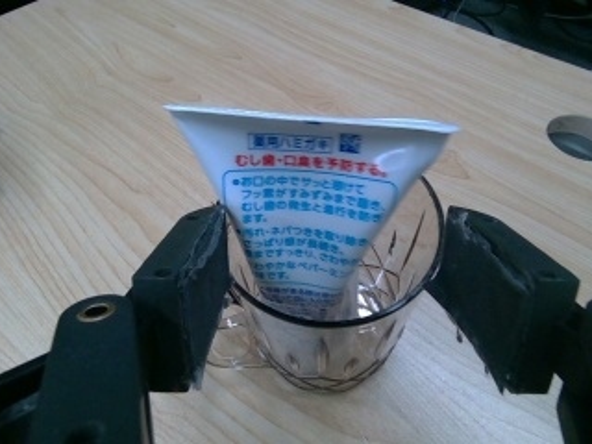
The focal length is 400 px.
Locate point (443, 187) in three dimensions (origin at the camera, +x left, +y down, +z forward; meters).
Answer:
(-0.099, -0.023, 0.268)

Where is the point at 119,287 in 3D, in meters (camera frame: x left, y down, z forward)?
(0.103, 0.038, 0.237)

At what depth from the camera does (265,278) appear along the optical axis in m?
0.096

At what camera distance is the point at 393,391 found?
0.637ft

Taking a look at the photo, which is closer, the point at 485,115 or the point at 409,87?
the point at 485,115

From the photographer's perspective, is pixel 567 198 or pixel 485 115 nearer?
pixel 567 198

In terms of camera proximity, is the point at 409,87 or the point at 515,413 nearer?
the point at 515,413

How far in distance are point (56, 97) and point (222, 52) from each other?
5.98 inches

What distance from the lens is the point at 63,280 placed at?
243mm

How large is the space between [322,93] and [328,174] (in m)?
0.260

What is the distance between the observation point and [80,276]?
243 mm

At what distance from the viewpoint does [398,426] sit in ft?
0.607

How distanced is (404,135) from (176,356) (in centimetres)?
6.3

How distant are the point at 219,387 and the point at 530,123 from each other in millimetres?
284

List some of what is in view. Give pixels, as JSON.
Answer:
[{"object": "glass", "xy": [337, 313]}]

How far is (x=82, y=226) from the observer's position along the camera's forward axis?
0.873 ft

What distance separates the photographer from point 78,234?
263 mm

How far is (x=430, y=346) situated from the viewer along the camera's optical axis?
20.6 cm
